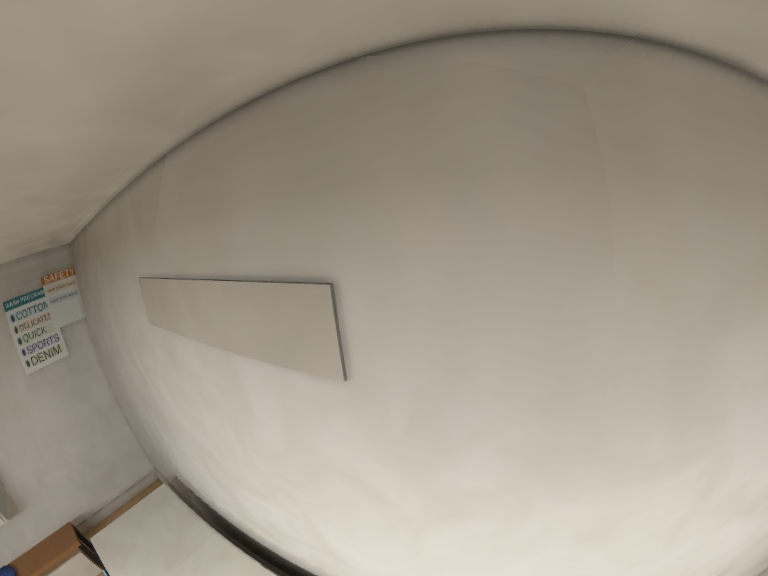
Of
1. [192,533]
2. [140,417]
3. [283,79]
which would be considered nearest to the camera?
[283,79]

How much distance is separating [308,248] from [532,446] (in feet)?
1.643

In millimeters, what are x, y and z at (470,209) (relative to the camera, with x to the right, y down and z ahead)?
(109, -99, 351)

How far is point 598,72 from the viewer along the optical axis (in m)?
0.226

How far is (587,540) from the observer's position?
39.8cm

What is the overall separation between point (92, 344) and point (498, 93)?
380.2 centimetres

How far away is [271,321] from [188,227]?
1.129 feet

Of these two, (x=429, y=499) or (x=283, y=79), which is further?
(x=429, y=499)

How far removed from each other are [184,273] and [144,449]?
12.068ft

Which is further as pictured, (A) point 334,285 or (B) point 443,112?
(A) point 334,285

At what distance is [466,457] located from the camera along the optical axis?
459 mm

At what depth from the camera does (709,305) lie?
23.0 centimetres

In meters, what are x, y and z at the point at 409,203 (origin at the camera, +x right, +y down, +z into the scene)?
(0.034, -0.112, 0.381)

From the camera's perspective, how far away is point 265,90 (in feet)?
1.333

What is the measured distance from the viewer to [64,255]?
1.706 m

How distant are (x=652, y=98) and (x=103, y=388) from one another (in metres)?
4.170

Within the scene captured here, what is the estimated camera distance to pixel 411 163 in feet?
1.193

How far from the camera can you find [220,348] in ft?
2.153

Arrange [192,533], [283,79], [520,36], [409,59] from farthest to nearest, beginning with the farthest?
[192,533] > [283,79] > [409,59] > [520,36]

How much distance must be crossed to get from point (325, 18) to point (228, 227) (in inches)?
17.15

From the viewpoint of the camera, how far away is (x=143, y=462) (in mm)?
2374

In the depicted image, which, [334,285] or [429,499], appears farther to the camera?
[429,499]

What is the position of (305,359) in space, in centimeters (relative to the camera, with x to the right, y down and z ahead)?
(-14.7, 13.4, 52.9)
